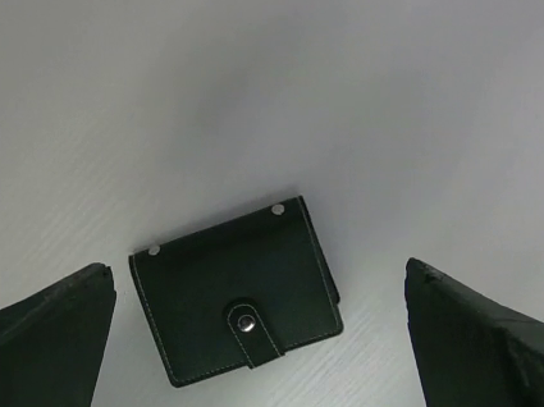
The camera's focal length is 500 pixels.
width (the black card holder at pixel (x=237, y=293)) = 10 centimetres.
the black card holder at pixel (x=237, y=293) camera depth = 28 centimetres.
